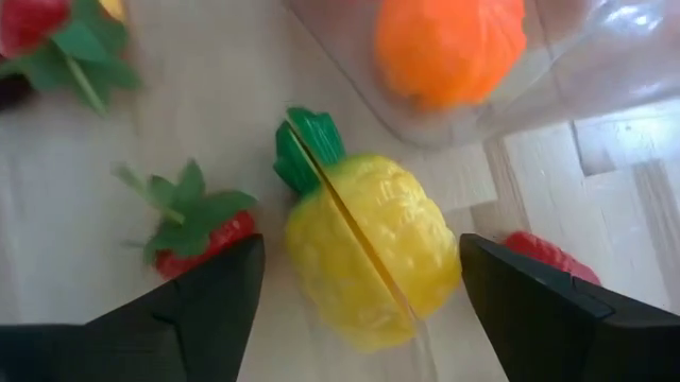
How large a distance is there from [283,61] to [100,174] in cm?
7.8

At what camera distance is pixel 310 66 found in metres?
0.14

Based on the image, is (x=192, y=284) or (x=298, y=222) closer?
(x=192, y=284)

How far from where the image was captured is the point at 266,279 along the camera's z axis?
126mm

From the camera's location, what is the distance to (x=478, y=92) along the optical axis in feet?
0.37

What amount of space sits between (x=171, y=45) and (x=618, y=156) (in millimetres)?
196

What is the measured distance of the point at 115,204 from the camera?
0.12 m

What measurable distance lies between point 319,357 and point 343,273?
5.0 centimetres

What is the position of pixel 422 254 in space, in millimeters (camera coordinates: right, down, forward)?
(23, 18, 97)

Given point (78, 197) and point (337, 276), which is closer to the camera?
point (337, 276)

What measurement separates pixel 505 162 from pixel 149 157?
14.1cm

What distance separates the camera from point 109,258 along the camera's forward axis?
0.12 meters

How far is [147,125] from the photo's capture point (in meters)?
0.12

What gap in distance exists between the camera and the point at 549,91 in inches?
6.03

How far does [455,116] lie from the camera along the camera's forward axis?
145 millimetres

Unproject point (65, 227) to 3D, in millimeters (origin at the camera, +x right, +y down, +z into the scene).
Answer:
(-94, 13, 118)

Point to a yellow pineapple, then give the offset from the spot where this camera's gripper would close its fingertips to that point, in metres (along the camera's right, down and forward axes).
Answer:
(366, 255), offset (-0.003, -0.001, -0.015)

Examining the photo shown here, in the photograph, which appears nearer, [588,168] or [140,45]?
[140,45]
